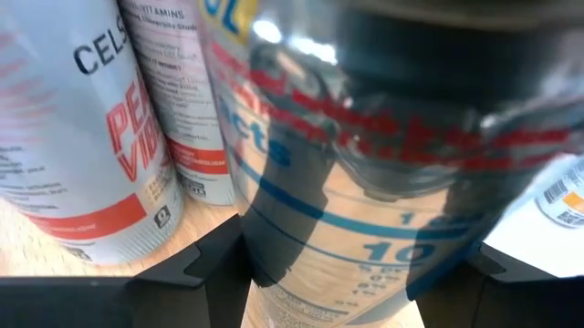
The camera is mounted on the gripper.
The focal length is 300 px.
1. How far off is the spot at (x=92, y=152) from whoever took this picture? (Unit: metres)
Approximately 0.086 metres.
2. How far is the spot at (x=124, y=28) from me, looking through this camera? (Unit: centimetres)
About 8.5 centimetres.
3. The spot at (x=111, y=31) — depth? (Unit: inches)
Depth: 3.0 inches.
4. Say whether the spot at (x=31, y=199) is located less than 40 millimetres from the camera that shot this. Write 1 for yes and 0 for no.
0
